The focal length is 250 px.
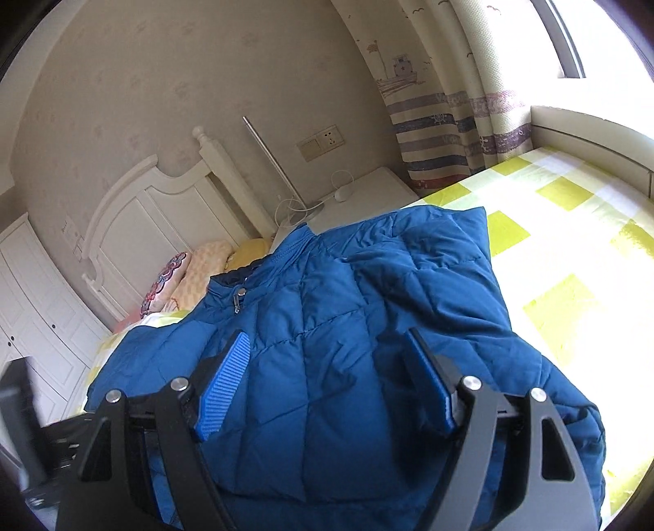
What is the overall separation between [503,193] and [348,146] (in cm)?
80.2

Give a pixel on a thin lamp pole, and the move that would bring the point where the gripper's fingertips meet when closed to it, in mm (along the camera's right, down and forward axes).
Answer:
(274, 163), offset (-201, -449, 764)

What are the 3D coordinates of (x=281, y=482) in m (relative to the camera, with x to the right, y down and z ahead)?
(-0.023, 0.112, 0.096)

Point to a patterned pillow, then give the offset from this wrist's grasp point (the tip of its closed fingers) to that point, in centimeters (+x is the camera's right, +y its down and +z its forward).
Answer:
(163, 281), offset (-66.2, 0.9, 74.2)

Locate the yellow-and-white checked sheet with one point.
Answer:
(572,244)

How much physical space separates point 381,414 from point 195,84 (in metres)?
1.182

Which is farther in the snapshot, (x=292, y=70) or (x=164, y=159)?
(x=164, y=159)

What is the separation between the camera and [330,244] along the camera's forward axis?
285 millimetres

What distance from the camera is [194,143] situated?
0.870 meters

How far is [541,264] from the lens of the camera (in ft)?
0.477

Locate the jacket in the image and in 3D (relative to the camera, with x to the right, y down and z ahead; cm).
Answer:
[368,347], at (2.5, 4.7, 14.7)

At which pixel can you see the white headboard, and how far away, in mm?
(151, 220), 1031 mm

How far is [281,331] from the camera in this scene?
194 mm

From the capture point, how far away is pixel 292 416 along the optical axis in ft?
0.432

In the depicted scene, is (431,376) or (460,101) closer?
(431,376)

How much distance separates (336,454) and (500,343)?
9.7 centimetres

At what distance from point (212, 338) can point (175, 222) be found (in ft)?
3.409

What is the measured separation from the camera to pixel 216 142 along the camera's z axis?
2.826 feet

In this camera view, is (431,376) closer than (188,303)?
Yes

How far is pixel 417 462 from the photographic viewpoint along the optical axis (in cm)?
8.3

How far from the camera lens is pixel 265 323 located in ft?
0.692

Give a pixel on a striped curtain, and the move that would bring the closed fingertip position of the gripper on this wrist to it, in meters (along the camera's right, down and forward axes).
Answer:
[442, 135], offset (0.315, -0.405, 0.435)

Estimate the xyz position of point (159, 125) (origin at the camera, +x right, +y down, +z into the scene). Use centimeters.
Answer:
(-74.1, -64.5, 80.1)
